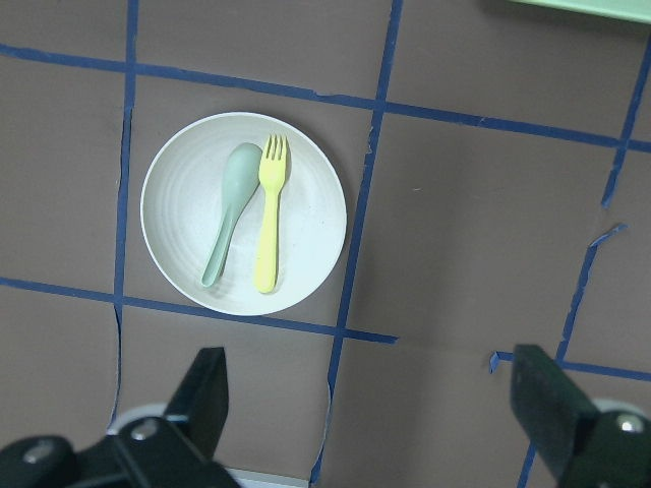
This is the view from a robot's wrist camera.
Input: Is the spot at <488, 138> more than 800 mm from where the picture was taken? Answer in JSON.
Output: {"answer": false}
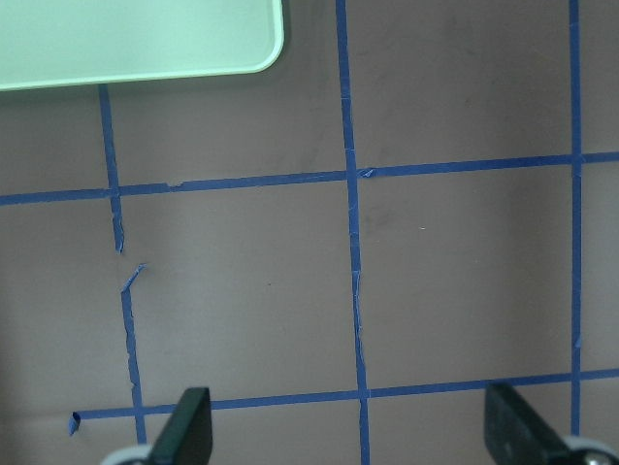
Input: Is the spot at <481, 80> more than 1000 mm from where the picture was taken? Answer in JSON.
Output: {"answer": false}
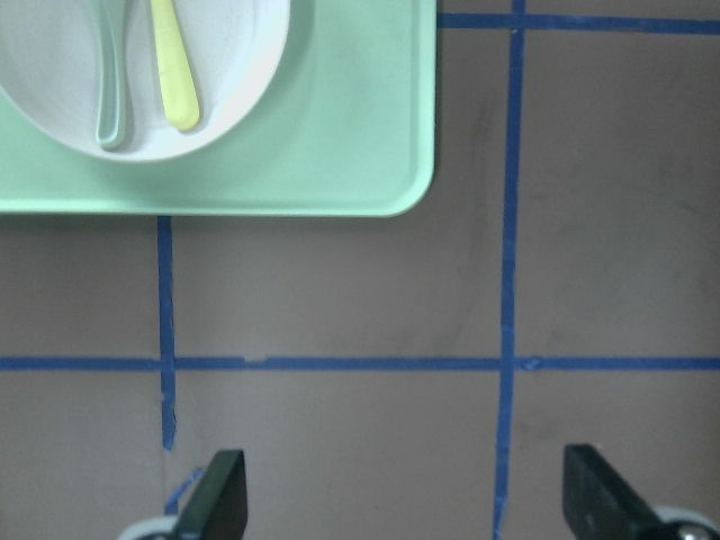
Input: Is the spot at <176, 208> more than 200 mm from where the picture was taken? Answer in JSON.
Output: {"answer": true}
